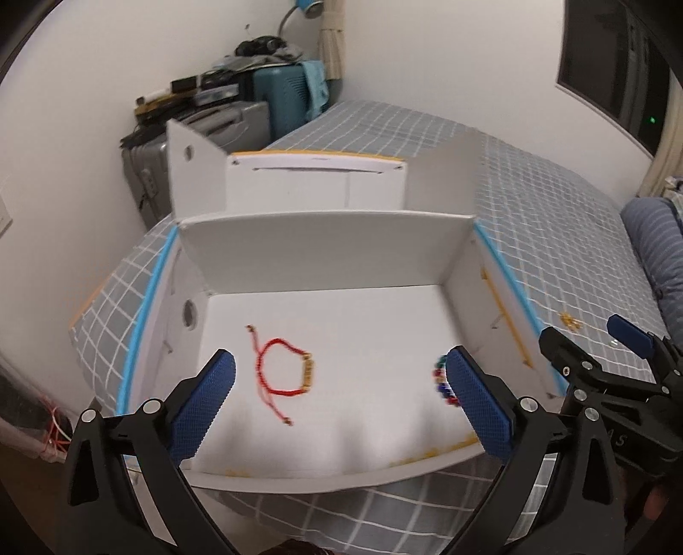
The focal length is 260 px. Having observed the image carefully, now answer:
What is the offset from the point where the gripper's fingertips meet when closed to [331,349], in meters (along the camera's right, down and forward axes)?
(-0.009, 0.041, 0.151)

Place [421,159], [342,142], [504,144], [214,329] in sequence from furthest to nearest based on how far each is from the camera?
[504,144] → [342,142] → [421,159] → [214,329]

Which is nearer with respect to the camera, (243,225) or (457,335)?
(243,225)

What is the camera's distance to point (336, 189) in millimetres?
458

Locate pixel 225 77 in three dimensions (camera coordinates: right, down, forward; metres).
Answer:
(-0.368, -0.653, 0.595)

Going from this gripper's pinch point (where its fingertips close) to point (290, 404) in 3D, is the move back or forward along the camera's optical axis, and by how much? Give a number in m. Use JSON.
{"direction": "forward", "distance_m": 0.106}

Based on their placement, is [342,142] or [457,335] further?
[342,142]

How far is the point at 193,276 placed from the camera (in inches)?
10.35

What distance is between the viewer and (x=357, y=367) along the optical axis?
26.9 cm

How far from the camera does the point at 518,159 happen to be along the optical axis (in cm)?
79.0

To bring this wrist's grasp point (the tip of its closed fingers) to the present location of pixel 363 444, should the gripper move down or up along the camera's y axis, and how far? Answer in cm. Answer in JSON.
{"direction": "down", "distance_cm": 12.2}

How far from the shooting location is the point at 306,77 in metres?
0.764

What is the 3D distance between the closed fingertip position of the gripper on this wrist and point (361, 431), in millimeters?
147

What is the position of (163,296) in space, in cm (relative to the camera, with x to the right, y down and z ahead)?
(-15.2, 1.4, 19.1)

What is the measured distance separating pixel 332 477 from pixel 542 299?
419mm

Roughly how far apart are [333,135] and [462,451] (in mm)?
878

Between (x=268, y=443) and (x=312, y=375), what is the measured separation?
86 mm

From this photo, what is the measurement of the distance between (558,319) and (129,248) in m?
1.117

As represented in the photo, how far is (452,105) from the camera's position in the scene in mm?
880

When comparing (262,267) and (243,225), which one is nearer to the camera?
(243,225)

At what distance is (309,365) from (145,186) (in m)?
0.625

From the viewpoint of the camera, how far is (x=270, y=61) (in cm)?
68.0

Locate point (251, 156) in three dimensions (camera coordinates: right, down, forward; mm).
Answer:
(-158, -221, 416)

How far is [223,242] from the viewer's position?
0.252 m

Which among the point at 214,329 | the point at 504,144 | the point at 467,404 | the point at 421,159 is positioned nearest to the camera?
the point at 467,404

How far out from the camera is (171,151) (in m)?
0.207

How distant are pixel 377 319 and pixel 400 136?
0.770 m
